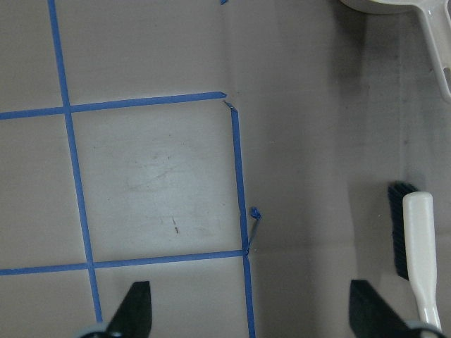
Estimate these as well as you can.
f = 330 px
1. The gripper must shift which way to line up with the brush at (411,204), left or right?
Right
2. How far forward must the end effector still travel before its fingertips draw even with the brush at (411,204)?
27.2cm
